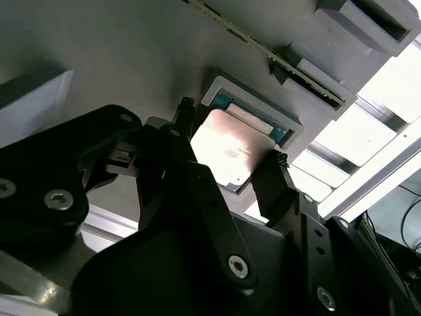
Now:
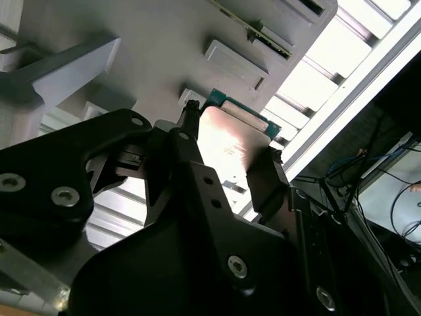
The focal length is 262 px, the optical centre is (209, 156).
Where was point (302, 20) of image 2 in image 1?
[359, 44]
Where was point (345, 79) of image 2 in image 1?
[407, 124]
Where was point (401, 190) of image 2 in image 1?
[414, 203]
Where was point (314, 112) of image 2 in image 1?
[357, 167]
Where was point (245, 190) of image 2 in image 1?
hidden
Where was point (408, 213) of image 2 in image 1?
[419, 226]
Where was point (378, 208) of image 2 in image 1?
[388, 220]
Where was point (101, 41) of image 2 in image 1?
[35, 81]
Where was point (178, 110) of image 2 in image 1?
hidden
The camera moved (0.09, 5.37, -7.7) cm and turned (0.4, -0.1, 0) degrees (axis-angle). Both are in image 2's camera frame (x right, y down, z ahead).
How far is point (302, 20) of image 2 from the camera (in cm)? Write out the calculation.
Match in image 1: (359, 44)
Lens distortion: small
Corrected for the turn = (359, 44) rotated by (-0.4, 0.1, 0) degrees = (359, 46)
Shift in x = 359 - 302 = 57 px
Pixels from centre = 359 - 209 = 150 px
Depth = (focal length · move right - pixels from centre · move ahead) / shift = (262 · 0.09 - 150 · (-7.7)) / 57 = (23.58 - (-1155)) / 57 = 1178.58 / 57 = 20.7 cm
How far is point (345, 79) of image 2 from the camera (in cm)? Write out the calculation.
Match in image 1: (407, 124)
Lens distortion: small
Corrected for the turn = (407, 124) rotated by (-0.4, 0.1, 0) degrees = (408, 126)
Shift in x = 408 - 345 = 63 px
Pixels from centre = 408 - 209 = 199 px
Depth = (focal length · move right - pixels from centre · move ahead) / shift = (262 · 0.09 - 199 · (-7.7)) / 63 = (23.58 - (-1532.3)) / 63 = 1555.88 / 63 = 24.7 cm
